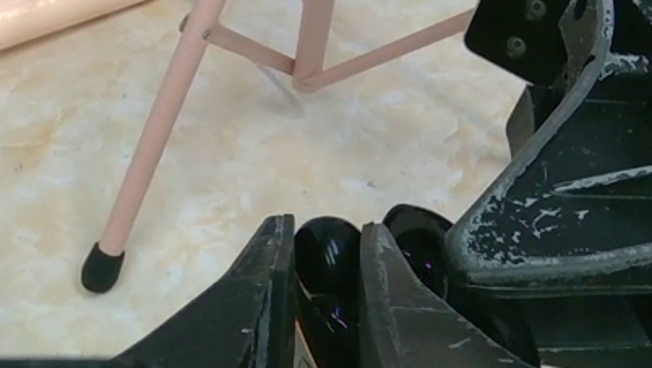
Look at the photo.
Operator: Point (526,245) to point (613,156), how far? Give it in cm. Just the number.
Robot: 4.3
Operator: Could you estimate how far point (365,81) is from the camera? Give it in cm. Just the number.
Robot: 52.3
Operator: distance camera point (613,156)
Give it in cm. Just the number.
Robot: 17.2
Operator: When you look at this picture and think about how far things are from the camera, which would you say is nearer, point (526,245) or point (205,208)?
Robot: point (526,245)
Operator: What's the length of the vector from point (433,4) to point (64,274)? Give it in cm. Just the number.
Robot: 37.3
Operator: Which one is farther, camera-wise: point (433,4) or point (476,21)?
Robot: point (433,4)
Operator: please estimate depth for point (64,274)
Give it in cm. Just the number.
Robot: 39.4
